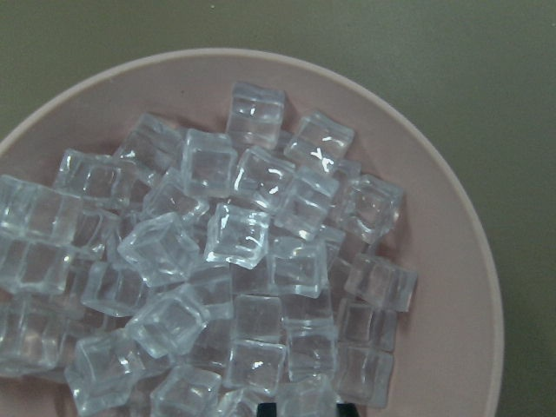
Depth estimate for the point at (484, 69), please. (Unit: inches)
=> It's roughly 11.5 in from the lens.
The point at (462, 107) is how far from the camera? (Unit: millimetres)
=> The camera is 283 mm from the point at (462, 107).
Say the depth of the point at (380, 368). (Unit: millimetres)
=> That's 189 mm.
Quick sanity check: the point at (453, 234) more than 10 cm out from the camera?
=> Yep.
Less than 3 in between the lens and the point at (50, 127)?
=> Nope.
